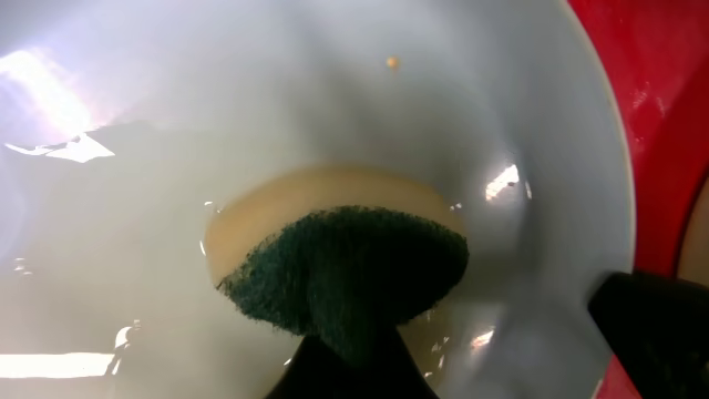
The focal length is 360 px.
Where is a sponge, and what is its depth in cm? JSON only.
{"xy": [336, 248], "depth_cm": 6.8}
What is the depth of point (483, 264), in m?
0.11
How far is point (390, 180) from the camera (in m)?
0.09
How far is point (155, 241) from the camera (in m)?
0.08
